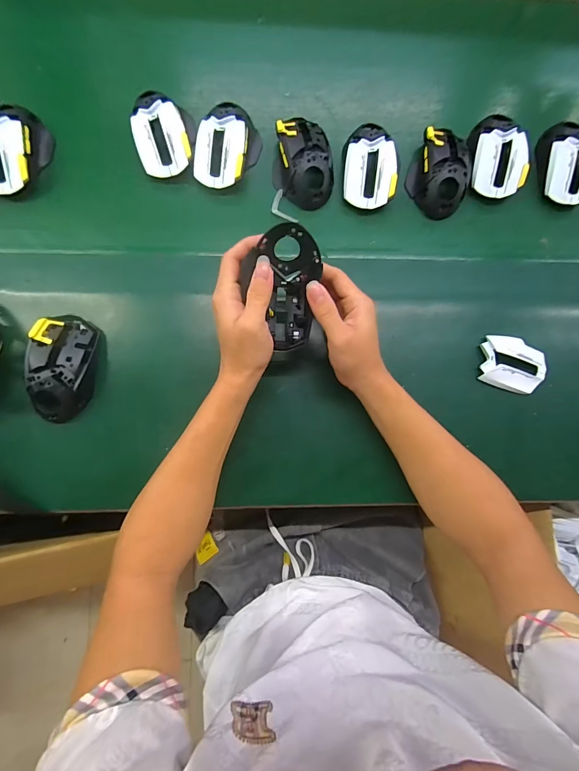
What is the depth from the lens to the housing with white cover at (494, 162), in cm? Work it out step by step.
Edges: (498, 115), (498, 200)
Real size across the view ≈ 11.1 cm
Apparent size = 200 - 115 = 85 px
Focal length ≈ 350 px
Distance = focal length × real size / apparent size = 350 × 11.1 / 85 = 45.7 cm
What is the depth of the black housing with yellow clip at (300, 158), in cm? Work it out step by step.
Edges: (304, 118), (304, 210)
Real size across the view ≈ 11.6 cm
Apparent size = 210 - 118 = 92 px
Distance = focal length × real size / apparent size = 350 × 11.6 / 92 = 44.1 cm
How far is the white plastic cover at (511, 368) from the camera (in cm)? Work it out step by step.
Edges: (478, 367), (546, 367)
Real size across the view ≈ 8.3 cm
Apparent size = 546 - 478 = 68 px
Distance = focal length × real size / apparent size = 350 × 8.3 / 68 = 42.7 cm
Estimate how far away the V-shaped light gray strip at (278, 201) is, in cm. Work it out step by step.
Edges: (279, 189), (296, 222)
Real size across the view ≈ 4.7 cm
Apparent size = √((296 - 279)² + (222 - 189)²) = 37 px
Distance = focal length × real size / apparent size = 350 × 4.7 / 37 = 44.5 cm
